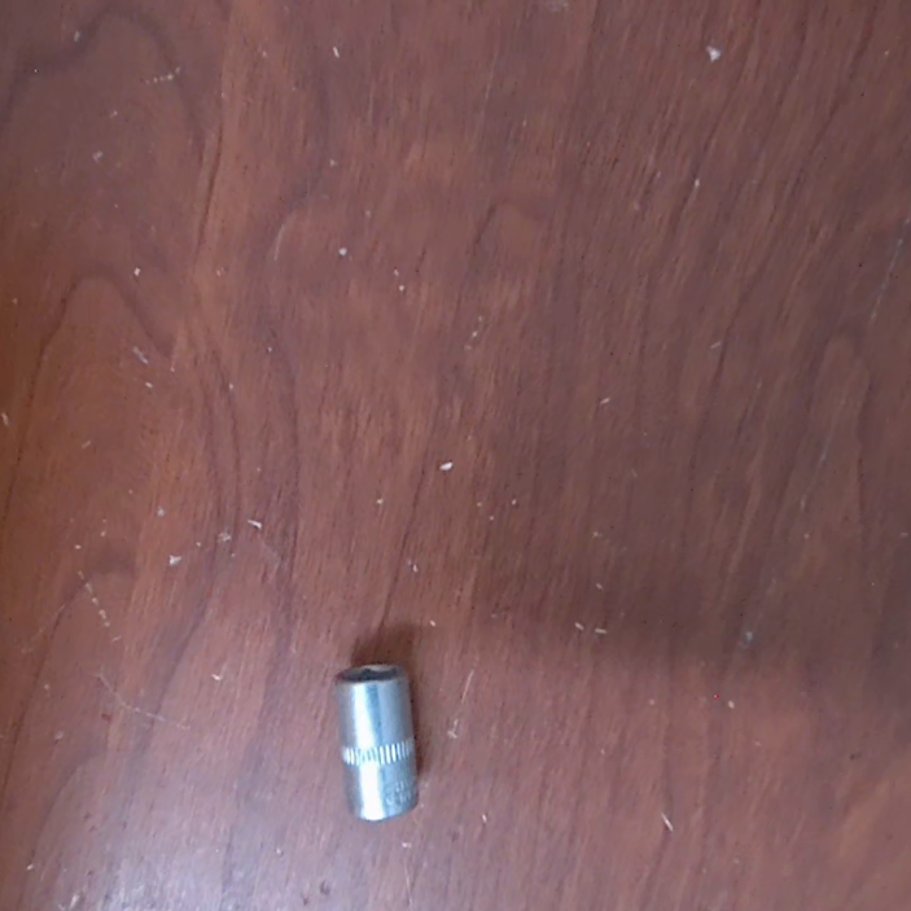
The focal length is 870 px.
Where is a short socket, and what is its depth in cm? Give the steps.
Position in the image: (372, 693)
Edge pixels: (369, 664), (385, 819)
Size in the image = √((385 − 369)² + (819 − 664)²) = 156 px
Physical size ≈ 2.6 cm
Depth = focal length × physical size / size in the image = 870 × 2.6 / 156 = 14.5 cm
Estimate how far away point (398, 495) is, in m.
0.163
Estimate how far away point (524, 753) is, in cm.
16.5
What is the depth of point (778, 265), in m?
0.153
